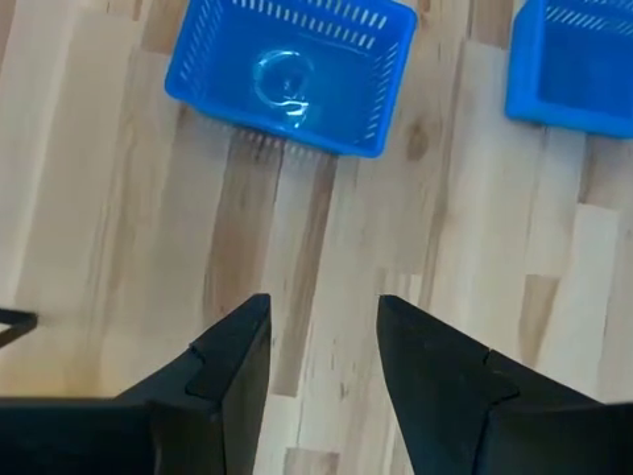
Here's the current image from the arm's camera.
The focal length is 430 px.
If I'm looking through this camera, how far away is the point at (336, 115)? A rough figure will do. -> It's 36 centimetres away.
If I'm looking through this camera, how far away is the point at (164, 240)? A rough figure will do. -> It's 33 centimetres away.
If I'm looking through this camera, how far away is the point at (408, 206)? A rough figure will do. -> It's 37 centimetres away.
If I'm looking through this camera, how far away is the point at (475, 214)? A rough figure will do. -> It's 38 centimetres away.
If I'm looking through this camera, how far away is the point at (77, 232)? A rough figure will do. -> It's 32 centimetres away.
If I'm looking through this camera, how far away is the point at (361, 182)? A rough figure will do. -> It's 36 centimetres away.
